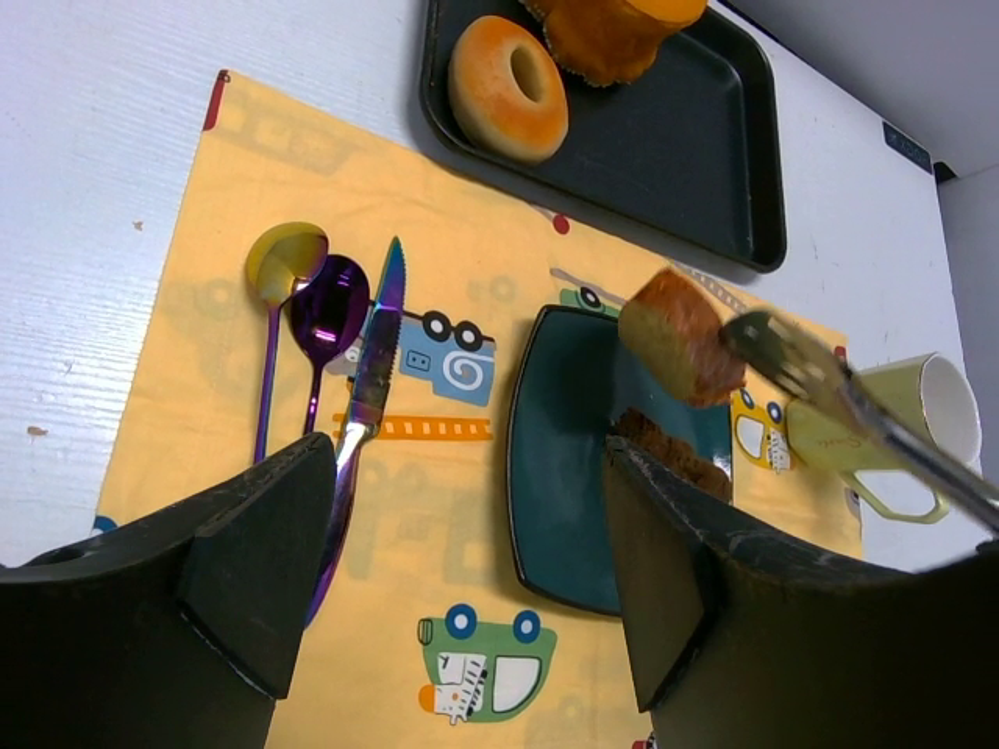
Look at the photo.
The horizontal direction the pale yellow mug at (927, 394) must move in the image to reach the orange-glazed doughnut at (504, 81) is left.
Looking at the image, the pale yellow mug at (927, 394) is positioned relative to the orange-glazed doughnut at (504, 81) in this vertical direction: down.
